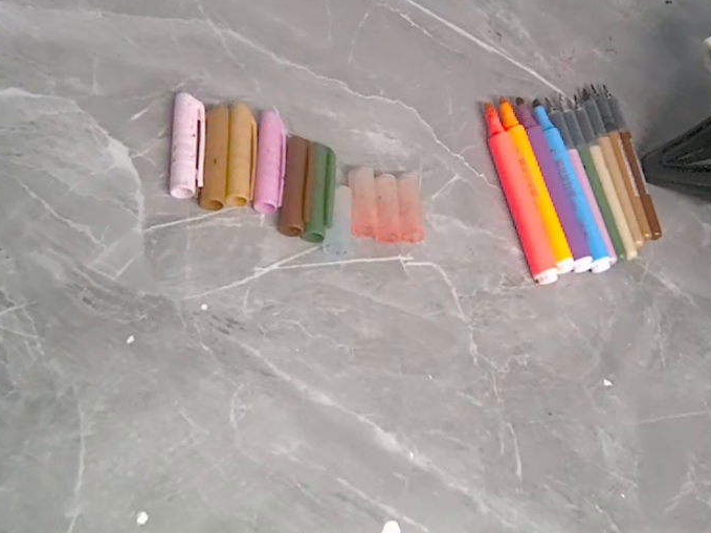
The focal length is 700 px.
Query: Okay, the point at [698, 51] versus the point at [57, 294]: which one's closer to the camera? Tell me briefly.
Result: The point at [57, 294].
Query: 0.8 m — is the point at [592, 298] closer than that to the camera?
Result: Yes.
Query: Between the point at [586, 487] and the point at [368, 240], how far is it? Tell me briefly.
Result: Close to 0.181 m.
Query: distance camera the point at [586, 487]
Answer in a sentence.
Result: That's 0.423 m.
Query: Give the 3D distance separating the point at [57, 294] and the point at [592, 298]. Tell me briefly.
Result: 0.332 m
